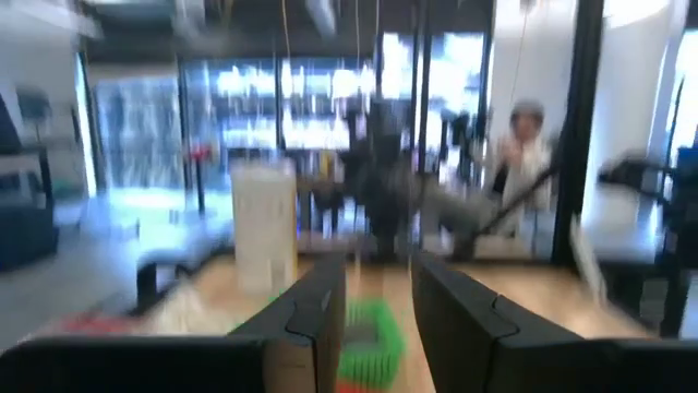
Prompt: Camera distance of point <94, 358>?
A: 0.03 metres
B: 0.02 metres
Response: A

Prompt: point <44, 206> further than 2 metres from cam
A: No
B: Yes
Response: B

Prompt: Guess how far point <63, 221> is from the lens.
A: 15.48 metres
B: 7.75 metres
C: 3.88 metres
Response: C

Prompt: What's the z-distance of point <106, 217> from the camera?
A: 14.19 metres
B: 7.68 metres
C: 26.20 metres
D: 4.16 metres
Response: D

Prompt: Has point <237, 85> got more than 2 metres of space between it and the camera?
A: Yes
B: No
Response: A

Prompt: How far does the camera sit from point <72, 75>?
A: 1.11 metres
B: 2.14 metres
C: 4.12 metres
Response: C

